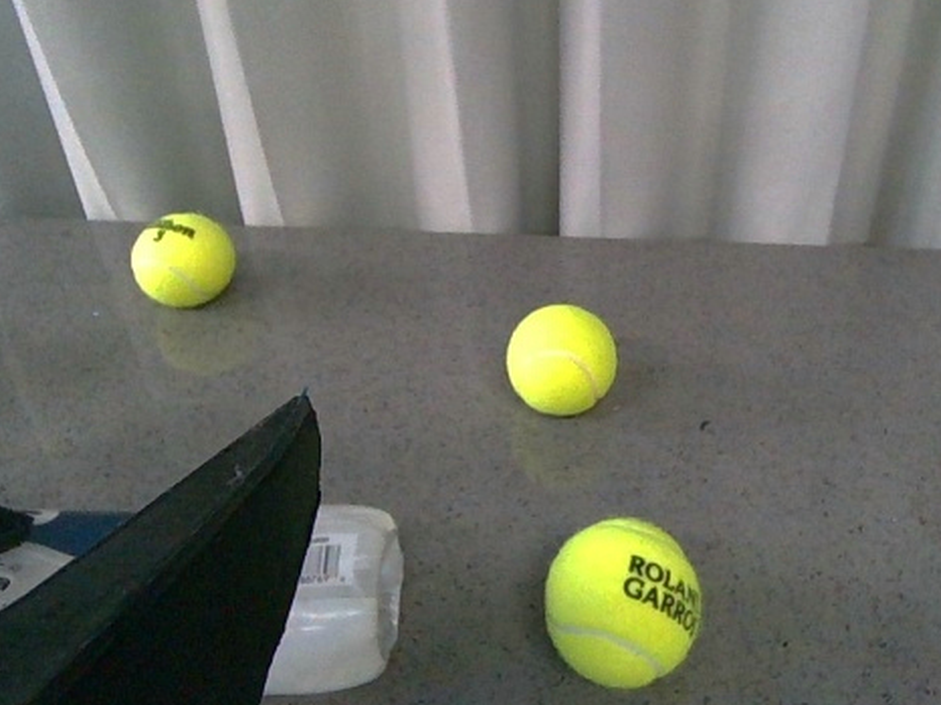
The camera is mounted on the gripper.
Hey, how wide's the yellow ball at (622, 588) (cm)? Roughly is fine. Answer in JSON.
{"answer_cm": 7}
